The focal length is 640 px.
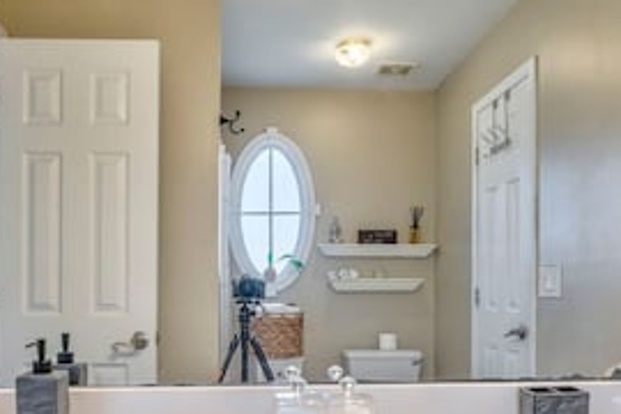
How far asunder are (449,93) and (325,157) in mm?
296

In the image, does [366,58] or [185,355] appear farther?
[366,58]

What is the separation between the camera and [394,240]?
1.35 metres

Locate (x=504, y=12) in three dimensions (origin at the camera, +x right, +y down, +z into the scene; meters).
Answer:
(0.40, -0.39, 1.40)

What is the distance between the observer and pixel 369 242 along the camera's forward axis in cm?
135

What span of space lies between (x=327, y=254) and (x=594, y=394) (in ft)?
1.91

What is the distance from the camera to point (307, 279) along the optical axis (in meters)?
1.32

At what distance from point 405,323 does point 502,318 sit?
0.19 m

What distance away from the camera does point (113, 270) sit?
1.25 m

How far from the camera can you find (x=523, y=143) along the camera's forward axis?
4.52 feet

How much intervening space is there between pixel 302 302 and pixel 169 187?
353 mm

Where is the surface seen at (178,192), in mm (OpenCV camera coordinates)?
(-265, -23, 1292)

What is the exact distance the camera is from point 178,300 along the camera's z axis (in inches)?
48.8

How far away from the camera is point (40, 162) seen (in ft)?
4.18

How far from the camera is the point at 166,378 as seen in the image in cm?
117

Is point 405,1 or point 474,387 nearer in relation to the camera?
point 474,387

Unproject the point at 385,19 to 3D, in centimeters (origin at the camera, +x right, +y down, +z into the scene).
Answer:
(16, -38, 142)

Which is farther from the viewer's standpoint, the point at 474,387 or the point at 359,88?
the point at 359,88

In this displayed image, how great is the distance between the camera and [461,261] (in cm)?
133

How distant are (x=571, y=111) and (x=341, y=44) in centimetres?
50
